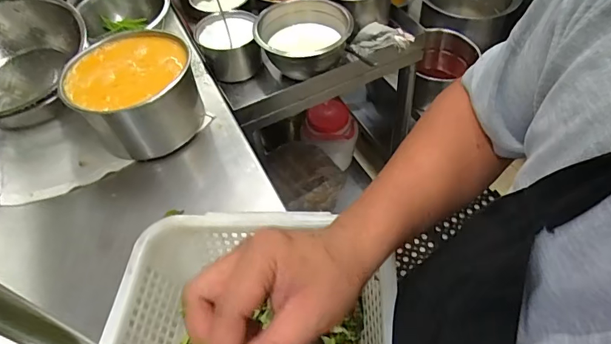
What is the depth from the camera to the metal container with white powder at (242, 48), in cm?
81.9
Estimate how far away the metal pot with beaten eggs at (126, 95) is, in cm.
65.5
